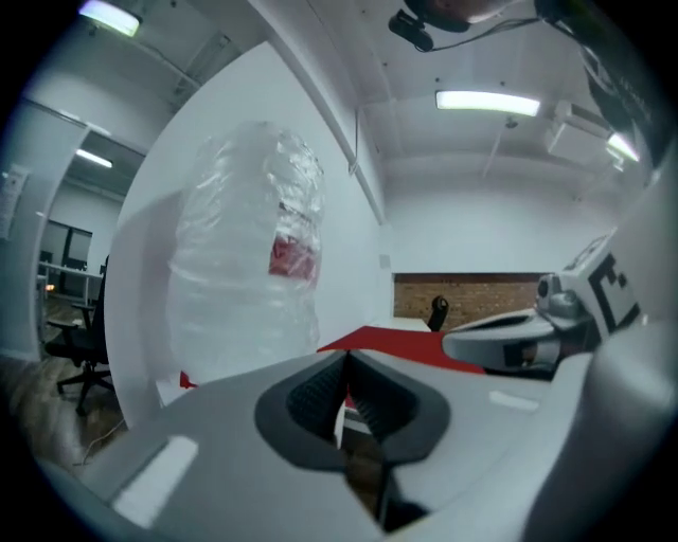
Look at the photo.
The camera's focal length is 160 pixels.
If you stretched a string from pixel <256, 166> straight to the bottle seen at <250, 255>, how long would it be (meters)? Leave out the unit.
0.12

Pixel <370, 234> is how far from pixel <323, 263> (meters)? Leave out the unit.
1.01

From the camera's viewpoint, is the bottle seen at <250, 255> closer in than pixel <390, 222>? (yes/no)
Yes.

